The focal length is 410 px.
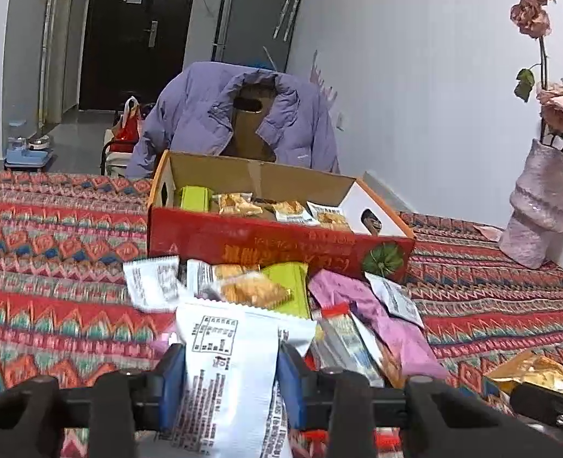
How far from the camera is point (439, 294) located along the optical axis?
53.2cm

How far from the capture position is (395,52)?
1.514 meters

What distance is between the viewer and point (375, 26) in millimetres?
1679

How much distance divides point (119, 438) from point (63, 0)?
4.302 meters

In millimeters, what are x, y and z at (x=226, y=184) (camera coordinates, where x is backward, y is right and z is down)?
(-658, -90, -72)

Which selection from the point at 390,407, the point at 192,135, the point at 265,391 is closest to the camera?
the point at 390,407

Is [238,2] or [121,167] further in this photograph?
[238,2]

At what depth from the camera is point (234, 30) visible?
2.765 m

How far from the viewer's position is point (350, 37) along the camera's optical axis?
6.374 feet

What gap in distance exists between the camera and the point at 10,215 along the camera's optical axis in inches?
18.29

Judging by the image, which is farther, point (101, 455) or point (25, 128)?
point (25, 128)

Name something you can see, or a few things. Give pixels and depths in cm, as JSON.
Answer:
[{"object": "open red cardboard box", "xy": [281, 240], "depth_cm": 46.2}, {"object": "purple jacket", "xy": [201, 109], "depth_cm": 120.8}, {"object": "white snack packet", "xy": [232, 382], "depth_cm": 13.7}]

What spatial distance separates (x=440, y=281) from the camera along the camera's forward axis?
57.0 centimetres

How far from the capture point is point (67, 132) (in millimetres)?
3393

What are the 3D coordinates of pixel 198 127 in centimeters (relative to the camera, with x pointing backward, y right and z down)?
(-121.9, -25.3, -31.6)

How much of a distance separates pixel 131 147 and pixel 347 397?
1.561m

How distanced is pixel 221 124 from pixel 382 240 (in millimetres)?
868

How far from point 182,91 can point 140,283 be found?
97.8 centimetres
